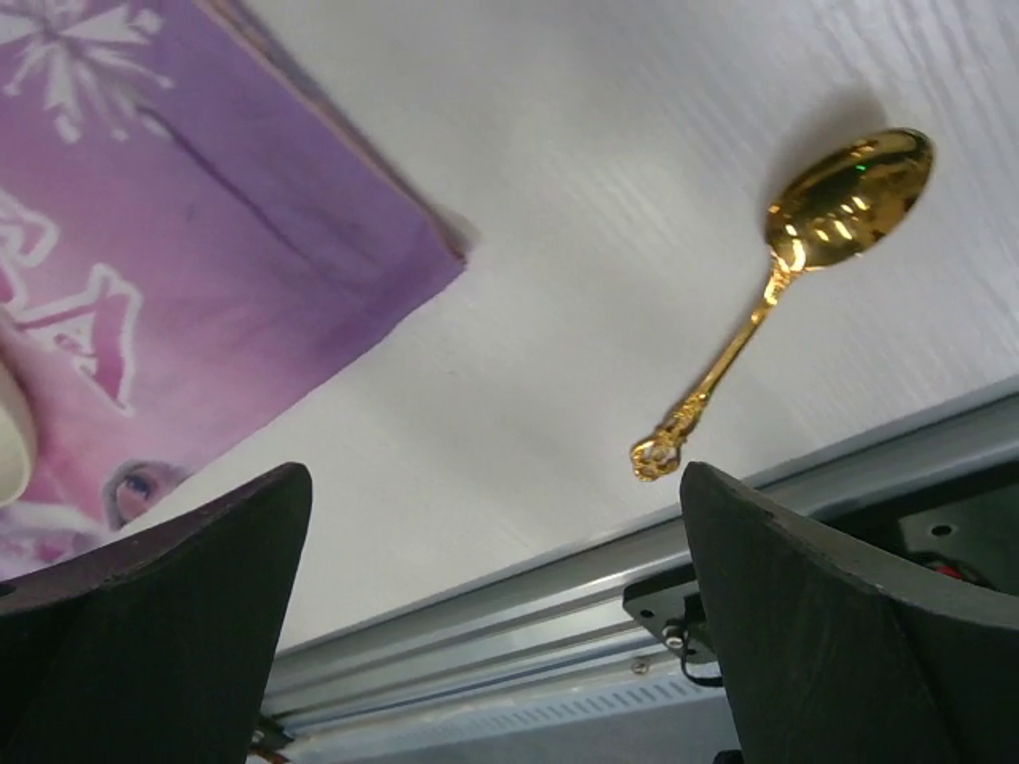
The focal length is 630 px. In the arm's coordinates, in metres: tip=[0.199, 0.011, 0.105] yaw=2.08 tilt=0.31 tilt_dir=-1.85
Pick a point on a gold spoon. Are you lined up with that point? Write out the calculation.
Gold spoon: pixel (847, 202)
Going straight down, the gripper lands at: (555, 286)
Offset right in the image: about 0.080 m
Offset up in the image: about 0.046 m
Image right, in the arm's axes = (cos(yaw), sin(yaw)) = (cos(2.08), sin(2.08)) = (-0.487, 0.873)
Image up, in the arm's axes = (-sin(yaw), cos(yaw)) = (-0.873, -0.487)
Move = offset right * image right + offset up * image up = 0.080 * (-0.487, 0.873) + 0.046 * (-0.873, -0.487) = (-0.079, 0.047) m
Goal = tip + move = (0.199, 0.011) + (-0.079, 0.047) = (0.120, 0.058) m
Distance to move = sqrt((-0.079)^2 + 0.047^2) = 0.092 m
Lined up (within 0.02 m)? 0.092 >= 0.02, so no
